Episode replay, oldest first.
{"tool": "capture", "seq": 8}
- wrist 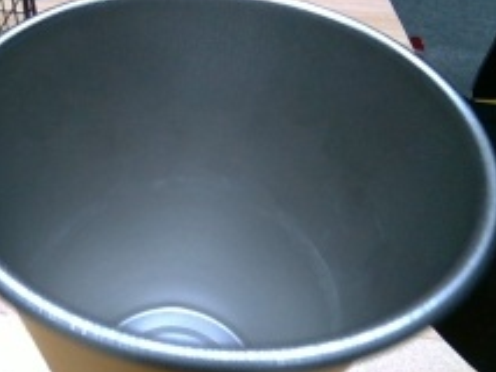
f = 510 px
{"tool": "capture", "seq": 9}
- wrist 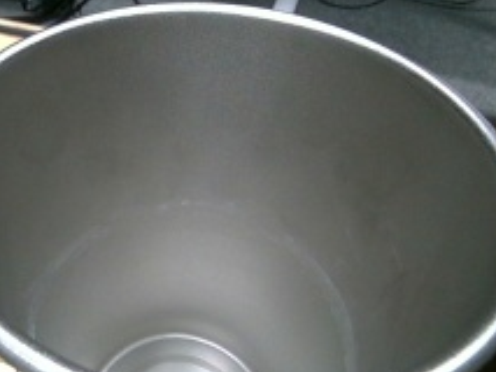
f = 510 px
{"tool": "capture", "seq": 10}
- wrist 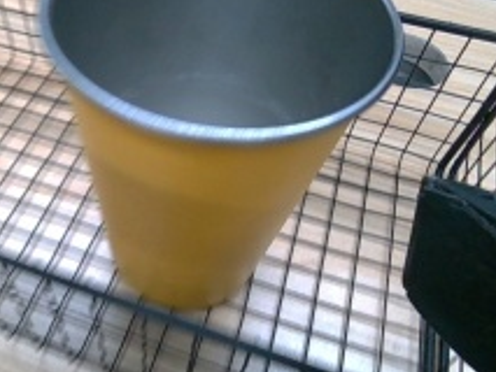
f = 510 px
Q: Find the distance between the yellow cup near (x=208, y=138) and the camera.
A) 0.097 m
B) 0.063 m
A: A
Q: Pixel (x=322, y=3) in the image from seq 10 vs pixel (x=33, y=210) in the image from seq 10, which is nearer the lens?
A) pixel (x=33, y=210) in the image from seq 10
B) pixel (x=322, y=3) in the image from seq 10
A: B
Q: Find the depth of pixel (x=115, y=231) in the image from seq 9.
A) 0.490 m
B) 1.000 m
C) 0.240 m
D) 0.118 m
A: D
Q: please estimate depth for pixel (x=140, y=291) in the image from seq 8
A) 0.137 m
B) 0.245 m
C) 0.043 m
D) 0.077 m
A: A
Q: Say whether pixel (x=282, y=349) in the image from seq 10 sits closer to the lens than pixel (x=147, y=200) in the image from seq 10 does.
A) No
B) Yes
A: A
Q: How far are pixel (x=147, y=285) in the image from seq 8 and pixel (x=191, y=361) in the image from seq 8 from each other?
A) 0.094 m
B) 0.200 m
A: A
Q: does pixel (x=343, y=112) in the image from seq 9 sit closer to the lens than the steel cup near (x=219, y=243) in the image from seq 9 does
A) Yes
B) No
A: A
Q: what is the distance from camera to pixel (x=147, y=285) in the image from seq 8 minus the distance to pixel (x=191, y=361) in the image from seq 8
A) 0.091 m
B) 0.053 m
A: A
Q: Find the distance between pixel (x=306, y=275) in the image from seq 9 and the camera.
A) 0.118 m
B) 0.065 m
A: A
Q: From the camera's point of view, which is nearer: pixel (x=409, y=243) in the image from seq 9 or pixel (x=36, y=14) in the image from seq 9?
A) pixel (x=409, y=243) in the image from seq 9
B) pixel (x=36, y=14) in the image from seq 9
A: A
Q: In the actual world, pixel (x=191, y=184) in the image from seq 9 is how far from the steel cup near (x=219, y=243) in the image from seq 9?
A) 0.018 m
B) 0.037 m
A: A
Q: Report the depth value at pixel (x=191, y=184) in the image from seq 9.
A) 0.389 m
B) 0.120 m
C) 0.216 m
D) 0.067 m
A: B
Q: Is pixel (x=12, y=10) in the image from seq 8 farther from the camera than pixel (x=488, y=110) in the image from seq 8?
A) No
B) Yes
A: A
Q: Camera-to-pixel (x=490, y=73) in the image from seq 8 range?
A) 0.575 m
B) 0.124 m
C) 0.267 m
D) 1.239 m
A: D
